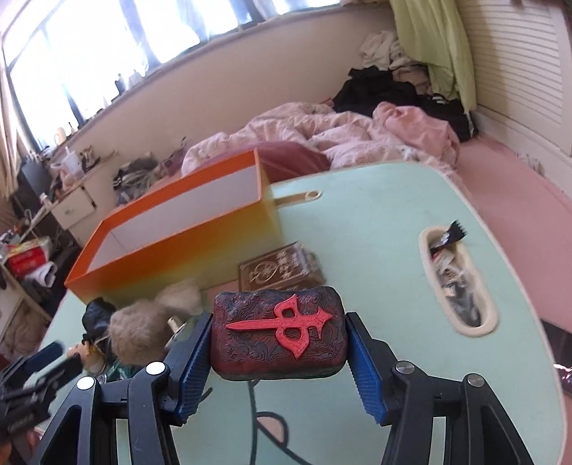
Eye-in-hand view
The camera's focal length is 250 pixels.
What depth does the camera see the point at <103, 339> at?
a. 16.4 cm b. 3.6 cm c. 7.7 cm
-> a.
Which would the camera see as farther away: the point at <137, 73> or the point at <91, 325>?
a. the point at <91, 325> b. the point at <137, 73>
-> b.
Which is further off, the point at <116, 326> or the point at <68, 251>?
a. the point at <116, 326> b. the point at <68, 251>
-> b.
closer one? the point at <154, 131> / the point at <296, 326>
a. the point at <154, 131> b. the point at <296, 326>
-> b.
